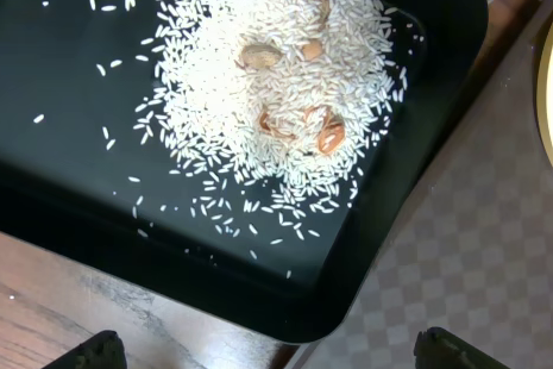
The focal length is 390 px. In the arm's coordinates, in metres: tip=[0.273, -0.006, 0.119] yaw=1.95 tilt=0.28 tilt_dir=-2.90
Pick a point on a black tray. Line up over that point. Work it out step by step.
Black tray: at (5, 56)
Spot straight below the gripper: (257, 233)
Gap right in the image ≈ -0.131 m
Gap up in the image ≈ 0.093 m
Image right, in the arm's axes = (cos(yaw), sin(yaw)) = (cos(1.95), sin(1.95)) = (-0.370, 0.929)
Image up, in the arm's axes = (-sin(yaw), cos(yaw)) = (-0.929, -0.370)
Move = gap right × image right + gap up × image up = -0.131 × (-0.370, 0.929) + 0.093 × (-0.929, -0.370) = (-0.038, -0.156) m
Target = tip + move = (0.273, -0.006) + (-0.038, -0.156) = (0.235, -0.162) m
Distance to move = √((-0.038)² + (-0.156)²) = 0.161 m
Lined up before moving (within 0.02 m)? 0.161 ≥ 0.02, so no
